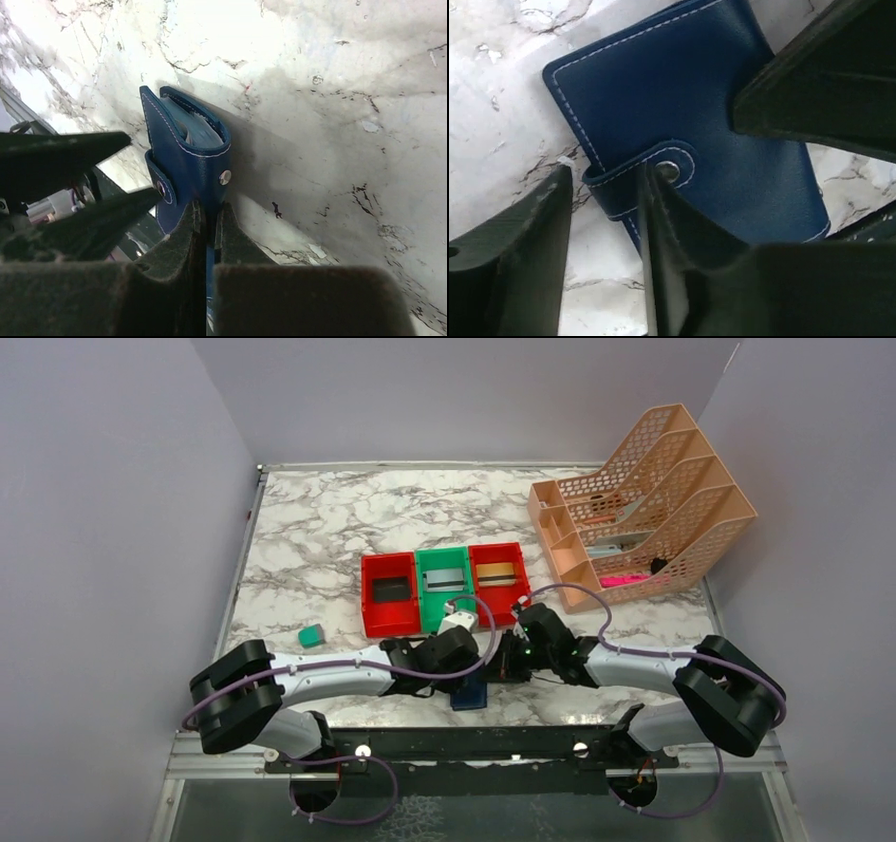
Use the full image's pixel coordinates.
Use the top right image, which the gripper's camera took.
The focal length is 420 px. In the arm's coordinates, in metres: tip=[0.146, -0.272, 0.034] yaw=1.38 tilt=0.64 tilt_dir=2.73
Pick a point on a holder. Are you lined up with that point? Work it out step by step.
Holder: at (678, 102)
Going straight down, the gripper lands at: (606, 171)
Offset right in the picture ≈ 0.025 m
Offset up in the picture ≈ 0.025 m
Picture right, in the arm's axes = (cos(yaw), sin(yaw)) = (cos(1.38), sin(1.38)) = (0.190, 0.982)
Picture up, in the arm's axes = (-sin(yaw), cos(yaw)) = (-0.982, 0.190)
Move = offset right × picture right + offset up × picture up = 0.025 × (0.190, 0.982) + 0.025 × (-0.982, 0.190) = (-0.020, 0.029) m
New position = tip + move = (0.146, -0.272) + (-0.020, 0.029) = (0.126, -0.243) m
Length of the move = √((-0.020)² + 0.029²) = 0.035 m
Lined up (within 0.02 m)? 0.035 ≥ 0.02, so no
